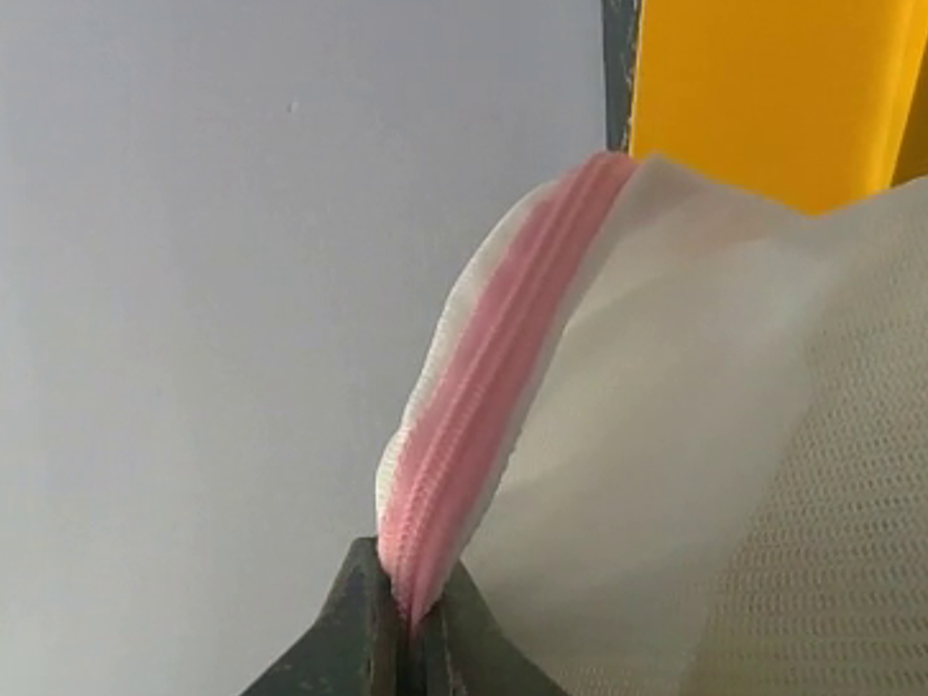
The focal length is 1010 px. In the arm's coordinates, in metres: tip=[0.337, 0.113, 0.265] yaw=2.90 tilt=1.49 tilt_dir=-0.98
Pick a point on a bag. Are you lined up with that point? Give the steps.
Bag: pixel (867, 474)
Spot straight below the gripper: (811, 536)
Error right in the picture ≈ -0.001 m
Error up in the picture ≈ 0.009 m
Picture right, in the arm's axes = (cos(yaw), sin(yaw)) = (cos(2.90), sin(2.90)) = (-0.971, 0.239)
Picture up, in the arm's axes = (-sin(yaw), cos(yaw)) = (-0.239, -0.971)
Move = error right × picture right + error up × picture up = -0.001 × (-0.971, 0.239) + 0.009 × (-0.239, -0.971) = (-0.001, -0.009) m
Goal = tip + move = (0.337, 0.113) + (-0.001, -0.009) = (0.336, 0.104) m
Distance to move = √((-0.001)² + (-0.009)²) = 0.009 m
Lined up (within 0.02 m)? 0.009 < 0.02, so yes
